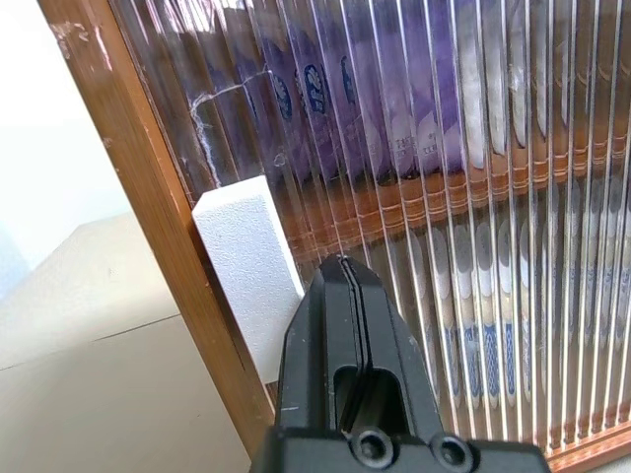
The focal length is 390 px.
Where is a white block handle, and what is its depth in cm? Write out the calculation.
Pixel: (247, 266)
Endpoints: (224, 293), (295, 267)
Apparent size = √((295 − 224)² + (293 − 267)²) = 76 px
Real size ≈ 1.9 cm
Distance = focal length × real size / apparent size = 390 × 1.9 / 76 = 9.8 cm
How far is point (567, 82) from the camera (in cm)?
11.7
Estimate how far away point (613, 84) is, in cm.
11.8
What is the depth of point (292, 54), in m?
0.099
